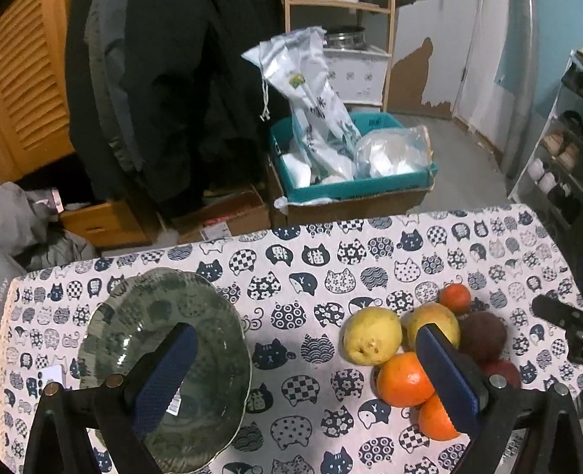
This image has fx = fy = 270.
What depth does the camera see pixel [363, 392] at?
248mm
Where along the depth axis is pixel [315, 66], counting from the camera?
496mm
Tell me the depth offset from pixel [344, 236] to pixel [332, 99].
196mm
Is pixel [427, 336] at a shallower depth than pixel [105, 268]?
Yep
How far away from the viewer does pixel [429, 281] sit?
341mm
